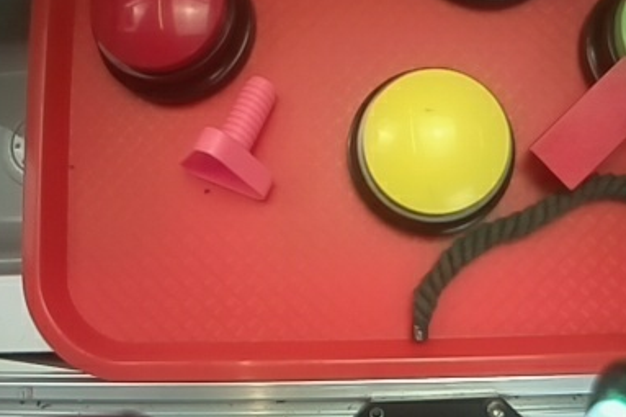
Point to a yellow button, then give the depth in millimetres. Write skip for anything that's not in the picture. -> (433,143), 267 millimetres
Locate a red tray and estimate the distance from the camera (millimetres). Write skip for anything that's not in the picture. -> (71,295), 296 millimetres
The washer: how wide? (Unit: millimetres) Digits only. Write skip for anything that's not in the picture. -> skip
